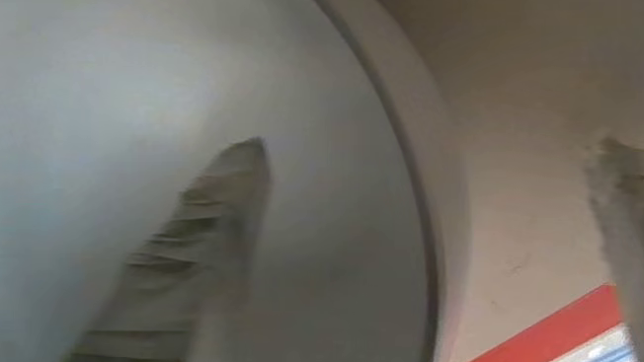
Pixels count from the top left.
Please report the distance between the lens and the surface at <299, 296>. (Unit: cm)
15.3 centimetres
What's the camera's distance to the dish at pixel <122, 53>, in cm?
15.2 centimetres
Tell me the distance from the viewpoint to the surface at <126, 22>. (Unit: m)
0.145 metres
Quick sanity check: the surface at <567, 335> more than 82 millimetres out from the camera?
yep
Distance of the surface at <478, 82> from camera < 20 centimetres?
yep
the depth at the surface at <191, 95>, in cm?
15.8 centimetres
